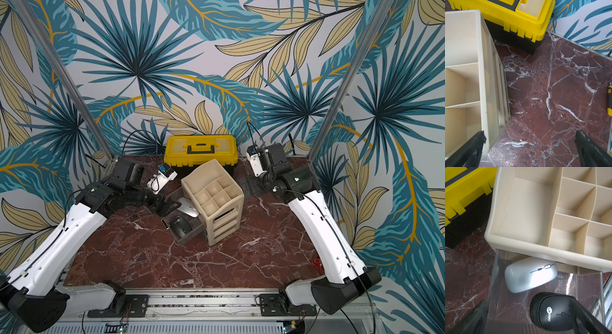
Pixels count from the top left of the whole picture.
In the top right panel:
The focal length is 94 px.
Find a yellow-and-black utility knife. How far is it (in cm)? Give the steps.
Pixel: (611, 99)
Endpoints: (611, 81), (611, 116)
Size in the image = 116 - 81 = 35 px
Actual size: about 16.1 cm
Depth = focal length * actual size / size in the image = 94 * 16.1 / 35 = 43.2 cm
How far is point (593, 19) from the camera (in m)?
0.41
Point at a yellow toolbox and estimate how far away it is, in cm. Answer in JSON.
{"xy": [521, 17], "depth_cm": 29.6}
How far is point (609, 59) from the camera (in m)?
0.52
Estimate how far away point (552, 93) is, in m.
0.43
